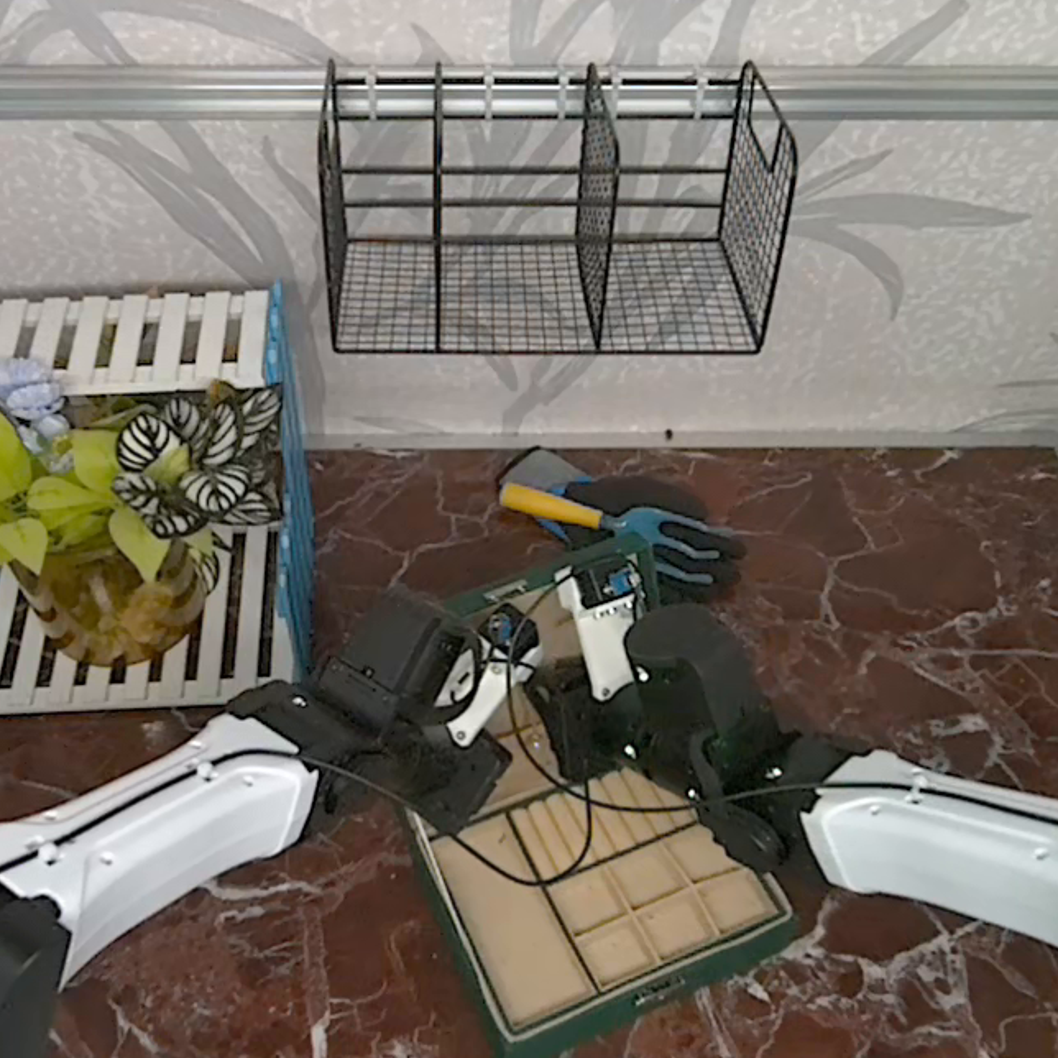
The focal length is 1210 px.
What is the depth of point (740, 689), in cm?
69.1
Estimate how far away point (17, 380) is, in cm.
87.6
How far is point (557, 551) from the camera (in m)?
1.148
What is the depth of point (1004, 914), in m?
0.557
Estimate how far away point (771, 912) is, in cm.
86.2
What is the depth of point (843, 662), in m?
1.071
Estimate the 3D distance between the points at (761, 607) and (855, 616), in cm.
8.4
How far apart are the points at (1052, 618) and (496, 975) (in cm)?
61.7
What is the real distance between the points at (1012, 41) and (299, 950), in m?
0.897
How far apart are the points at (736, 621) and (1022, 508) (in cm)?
33.3
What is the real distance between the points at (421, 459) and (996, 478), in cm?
57.7
